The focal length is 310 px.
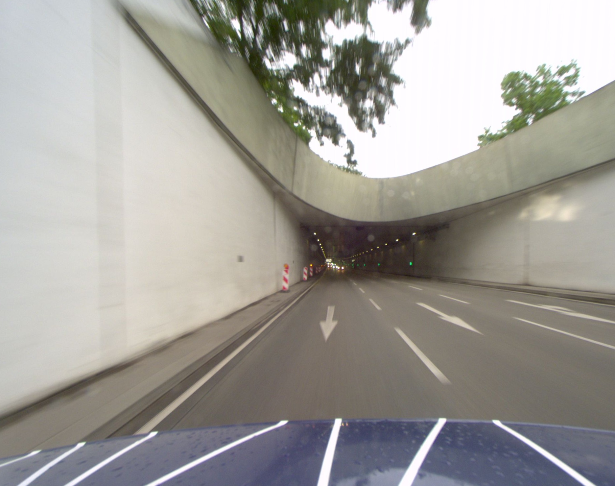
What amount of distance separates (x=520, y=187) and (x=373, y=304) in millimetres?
9935

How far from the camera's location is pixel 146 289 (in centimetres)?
526

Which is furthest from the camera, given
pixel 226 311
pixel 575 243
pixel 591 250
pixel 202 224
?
pixel 575 243

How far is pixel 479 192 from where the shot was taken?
17.5 metres

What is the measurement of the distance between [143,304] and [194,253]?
2001mm

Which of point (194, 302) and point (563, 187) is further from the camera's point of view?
point (563, 187)

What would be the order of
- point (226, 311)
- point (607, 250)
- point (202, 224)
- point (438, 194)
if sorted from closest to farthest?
1. point (202, 224)
2. point (226, 311)
3. point (607, 250)
4. point (438, 194)

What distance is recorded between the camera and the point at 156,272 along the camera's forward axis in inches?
218

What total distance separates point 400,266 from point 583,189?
32.7 metres

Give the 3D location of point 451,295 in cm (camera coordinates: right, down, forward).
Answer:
(684, 249, 1389)

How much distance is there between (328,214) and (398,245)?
26.5m

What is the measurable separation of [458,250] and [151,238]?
23.3 m

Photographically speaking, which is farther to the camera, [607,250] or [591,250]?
[591,250]

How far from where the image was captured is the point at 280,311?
1097 centimetres

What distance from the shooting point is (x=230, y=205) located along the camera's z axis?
369 inches

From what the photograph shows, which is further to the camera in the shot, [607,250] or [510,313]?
[607,250]

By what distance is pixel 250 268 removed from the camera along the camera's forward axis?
441 inches

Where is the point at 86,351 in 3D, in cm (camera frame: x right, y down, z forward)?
(-270, 135, 401)

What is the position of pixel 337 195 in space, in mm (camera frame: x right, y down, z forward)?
(2250, -3422, 22499)

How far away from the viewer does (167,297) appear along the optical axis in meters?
5.86

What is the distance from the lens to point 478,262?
20.3 meters

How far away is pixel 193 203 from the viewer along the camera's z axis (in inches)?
277

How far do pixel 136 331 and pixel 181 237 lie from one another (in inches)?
83.8
